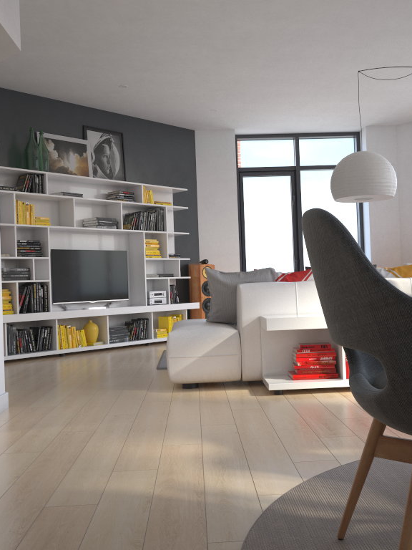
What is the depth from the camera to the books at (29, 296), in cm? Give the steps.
Opposite edges: (29, 284), (31, 312)
Actual span parallel to the image plane ≈ 31.7 cm
Apparent span = √((31 - 29)² + (312 - 284)²) = 28 px
Focal length ≈ 630 px
Depth = focal length × actual span / apparent span = 630 × 31.7 / 28 = 713.2 cm
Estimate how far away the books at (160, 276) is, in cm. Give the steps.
Opposite edges: (145, 276), (174, 275)
Actual span parallel to the image plane ≈ 38.8 cm
Apparent span = √((174 - 145)² + (276 - 275)²) = 29 px
Depth = focal length × actual span / apparent span = 630 × 38.8 / 29 = 842.9 cm
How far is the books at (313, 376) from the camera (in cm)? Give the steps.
Opposite edges: (289, 375), (338, 375)
Actual span parallel to the image plane ≈ 33.2 cm
Apparent span = 338 - 289 = 49 px
Depth = focal length × actual span / apparent span = 630 × 33.2 / 49 = 426.9 cm
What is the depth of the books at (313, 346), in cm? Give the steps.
Opposite edges: (299, 346), (331, 346)
Actual span parallel to the image plane ≈ 21.8 cm
Apparent span = 331 - 299 = 32 px
Depth = focal length × actual span / apparent span = 630 × 21.8 / 32 = 429.2 cm
